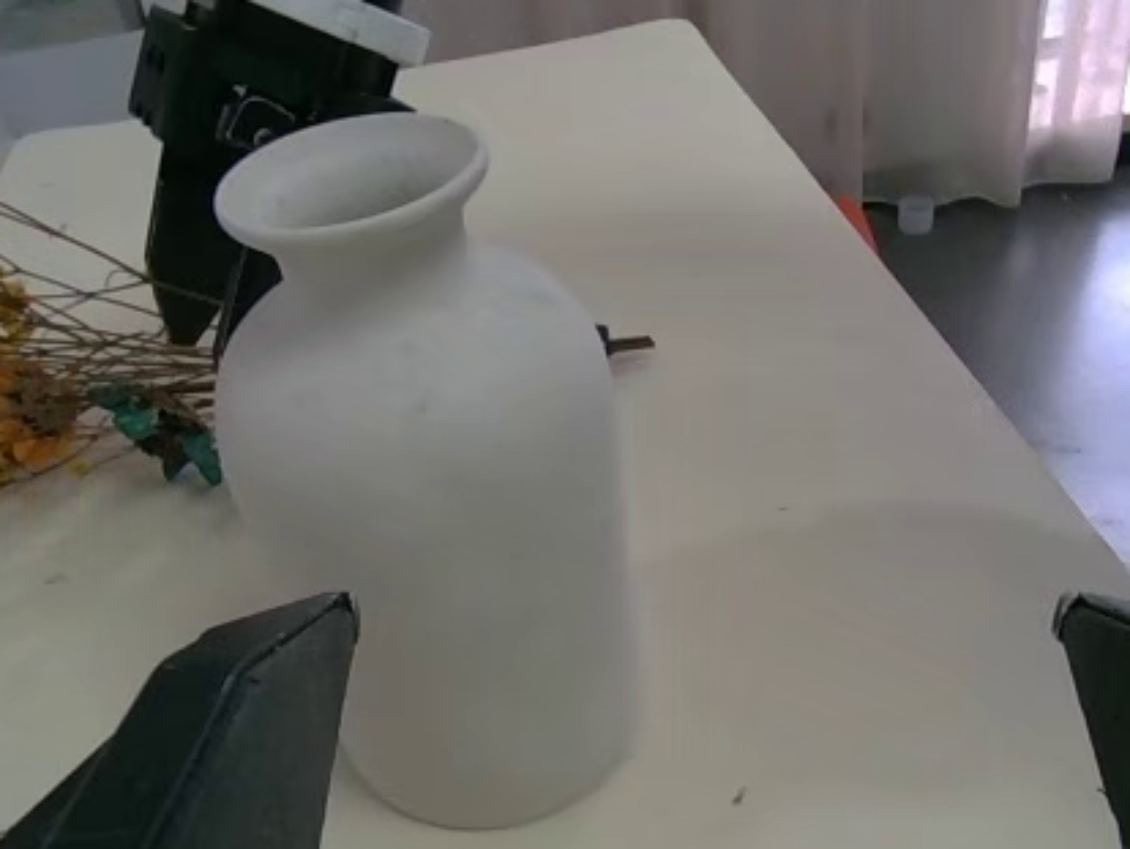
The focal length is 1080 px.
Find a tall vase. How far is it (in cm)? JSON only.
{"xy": [416, 391], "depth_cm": 19.2}
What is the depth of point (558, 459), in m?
0.207
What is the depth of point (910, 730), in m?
0.257
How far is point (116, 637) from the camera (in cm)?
32.5
